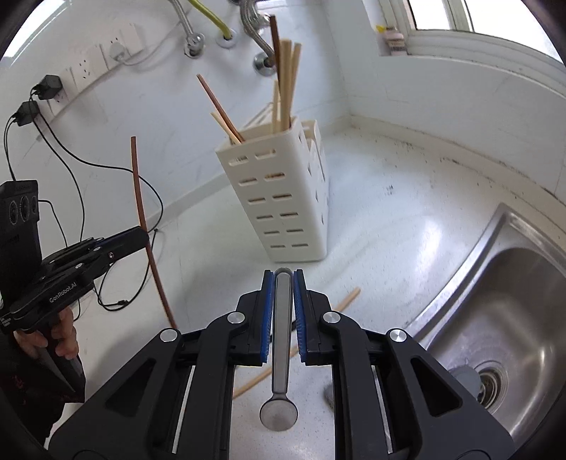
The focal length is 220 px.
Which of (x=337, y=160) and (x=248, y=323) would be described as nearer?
(x=248, y=323)

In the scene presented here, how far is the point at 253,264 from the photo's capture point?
0.997 feet

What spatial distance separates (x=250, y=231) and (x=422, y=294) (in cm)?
27.3

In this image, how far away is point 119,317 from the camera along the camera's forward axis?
0.964 ft

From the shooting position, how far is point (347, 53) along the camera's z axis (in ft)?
1.40

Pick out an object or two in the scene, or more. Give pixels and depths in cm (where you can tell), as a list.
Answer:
- light chopstick (343, 304): 21.5 cm
- metal spoon (281, 354): 9.7 cm
- steel sink (502, 318)

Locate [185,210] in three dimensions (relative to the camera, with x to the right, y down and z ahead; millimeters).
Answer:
(-237, -32, 498)

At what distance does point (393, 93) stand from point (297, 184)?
1.359ft

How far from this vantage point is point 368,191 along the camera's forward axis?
344 mm

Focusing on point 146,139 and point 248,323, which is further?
point 146,139

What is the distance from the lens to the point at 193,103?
39.3cm

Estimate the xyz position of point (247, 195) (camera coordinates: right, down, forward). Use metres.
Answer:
(-0.035, -0.029, 0.218)

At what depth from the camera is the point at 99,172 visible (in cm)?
35.9

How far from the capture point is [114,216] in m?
0.42

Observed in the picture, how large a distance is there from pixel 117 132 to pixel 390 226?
0.55 metres

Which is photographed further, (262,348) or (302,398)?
(302,398)

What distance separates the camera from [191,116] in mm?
407

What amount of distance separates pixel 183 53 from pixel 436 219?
1.837 feet
